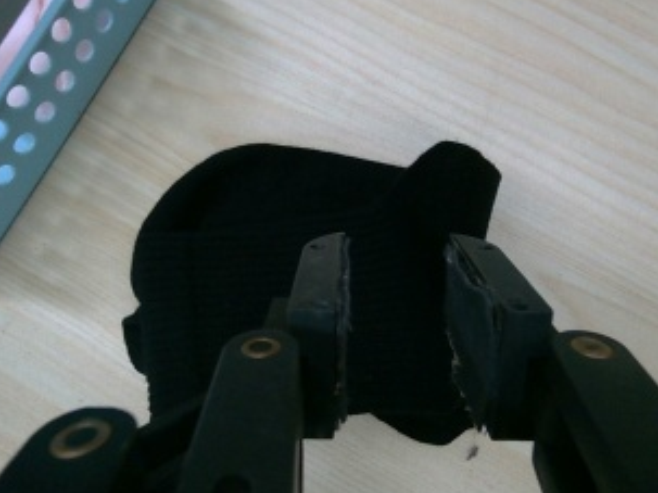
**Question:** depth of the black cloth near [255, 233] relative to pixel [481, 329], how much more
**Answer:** 4.2 in more distance.

